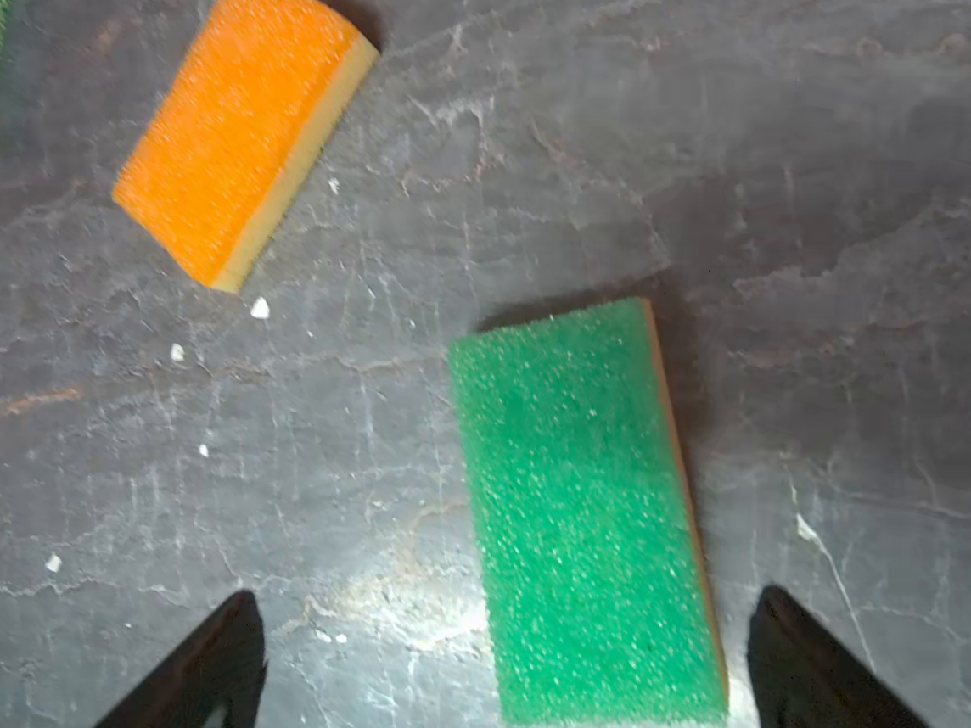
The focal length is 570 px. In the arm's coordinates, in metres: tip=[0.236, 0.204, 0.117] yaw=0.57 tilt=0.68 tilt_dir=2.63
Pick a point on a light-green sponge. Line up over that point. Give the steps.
Light-green sponge: at (575, 503)
Going straight down, the gripper lands at: (593, 510)
Offset right in the image ≈ -0.006 m
Offset up in the image ≈ 0.002 m
Image right, in the arm's axes = (cos(yaw), sin(yaw)) = (cos(0.57), sin(0.57)) = (0.842, 0.540)
Image up, in the arm's axes = (-sin(yaw), cos(yaw)) = (-0.540, 0.842)
Move = offset right × image right + offset up × image up = -0.006 × (0.842, 0.540) + 0.002 × (-0.540, 0.842) = (-0.006, -0.002) m
Goal = tip + move = (0.236, 0.204) + (-0.006, -0.002) = (0.230, 0.202) m
Distance to move = √((-0.006)² + (-0.002)²) = 0.006 m
Lined up before moving (within 0.02 m)? 0.006 < 0.02, so yes
